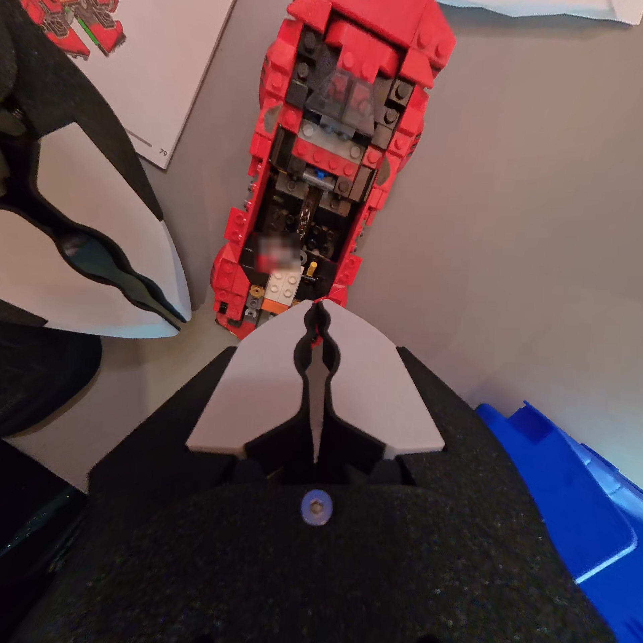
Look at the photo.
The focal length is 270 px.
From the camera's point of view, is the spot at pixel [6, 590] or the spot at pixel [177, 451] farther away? The spot at pixel [6, 590] lies farther out.
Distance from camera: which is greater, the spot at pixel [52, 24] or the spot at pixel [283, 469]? My answer is the spot at pixel [283, 469].
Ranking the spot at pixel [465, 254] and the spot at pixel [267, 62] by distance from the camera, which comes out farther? The spot at pixel [465, 254] is the more distant one.
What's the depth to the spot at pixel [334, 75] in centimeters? Depth: 10.6 cm.
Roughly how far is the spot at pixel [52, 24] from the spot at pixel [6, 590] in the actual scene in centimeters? ~38.4 cm
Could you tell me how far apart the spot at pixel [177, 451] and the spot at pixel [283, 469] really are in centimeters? About 16.3 cm, straight-line.
